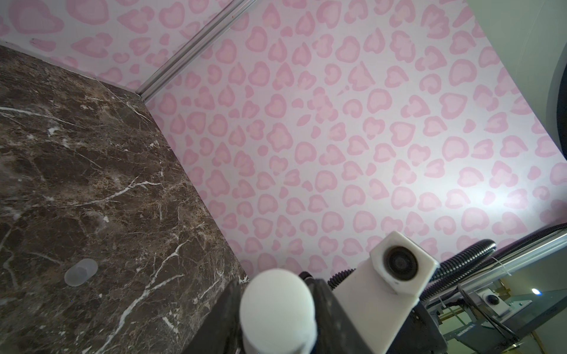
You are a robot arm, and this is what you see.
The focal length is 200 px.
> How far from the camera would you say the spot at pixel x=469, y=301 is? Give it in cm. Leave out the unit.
55.4
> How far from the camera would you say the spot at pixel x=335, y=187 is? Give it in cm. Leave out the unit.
64.3
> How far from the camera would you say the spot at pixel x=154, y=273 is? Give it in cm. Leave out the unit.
37.4
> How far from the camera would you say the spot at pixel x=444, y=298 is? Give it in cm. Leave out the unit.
57.8
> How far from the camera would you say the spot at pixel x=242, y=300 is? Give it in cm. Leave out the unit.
6.3
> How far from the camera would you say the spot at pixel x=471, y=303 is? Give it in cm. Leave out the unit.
55.3
